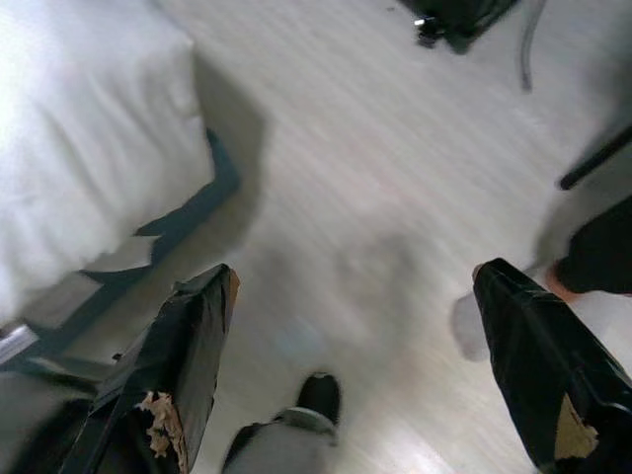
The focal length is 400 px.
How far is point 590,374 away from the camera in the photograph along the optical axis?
0.062 m

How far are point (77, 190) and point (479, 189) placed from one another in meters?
0.612

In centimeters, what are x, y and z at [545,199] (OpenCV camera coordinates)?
(39.7, -5.5, 68.9)

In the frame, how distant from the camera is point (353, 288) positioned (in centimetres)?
65.7

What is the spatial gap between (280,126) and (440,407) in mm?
542

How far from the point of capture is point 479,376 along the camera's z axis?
0.622 m

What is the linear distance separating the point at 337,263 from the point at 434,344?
0.201m

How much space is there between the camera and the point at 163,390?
61mm

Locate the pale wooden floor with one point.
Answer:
[395,197]

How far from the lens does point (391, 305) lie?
25.58 inches

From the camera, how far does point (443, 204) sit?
2.255 feet

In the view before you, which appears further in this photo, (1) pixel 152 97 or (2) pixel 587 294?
(2) pixel 587 294

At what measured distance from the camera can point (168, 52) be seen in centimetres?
33.4

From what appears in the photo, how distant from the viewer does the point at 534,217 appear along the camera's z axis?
0.681 meters

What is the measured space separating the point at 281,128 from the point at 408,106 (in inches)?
9.33

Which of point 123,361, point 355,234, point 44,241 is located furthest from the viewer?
point 355,234

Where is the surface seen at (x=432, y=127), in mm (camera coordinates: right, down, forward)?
(209, -188, 724)

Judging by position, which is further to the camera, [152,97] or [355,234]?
[355,234]
